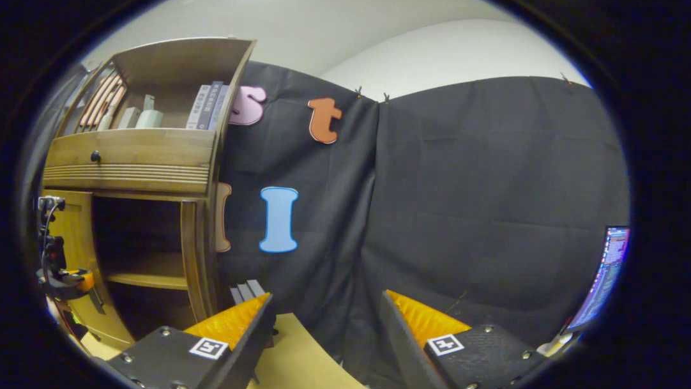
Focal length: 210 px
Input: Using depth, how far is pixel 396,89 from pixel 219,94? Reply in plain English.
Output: They're about 957 mm apart.
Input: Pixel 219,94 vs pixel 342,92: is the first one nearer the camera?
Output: yes
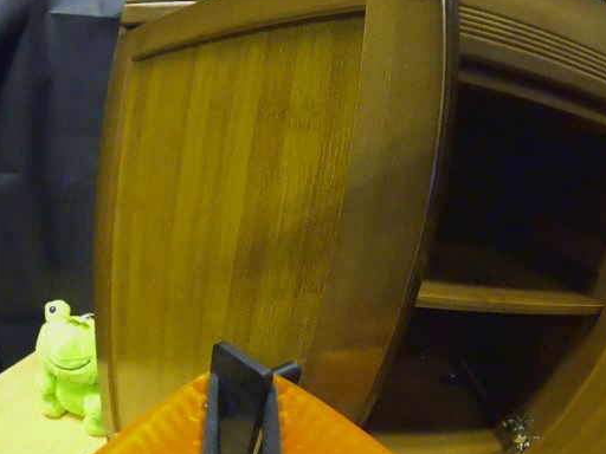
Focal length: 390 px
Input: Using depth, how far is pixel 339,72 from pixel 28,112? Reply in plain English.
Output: They're about 629 mm apart.
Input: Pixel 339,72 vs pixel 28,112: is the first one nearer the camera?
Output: yes
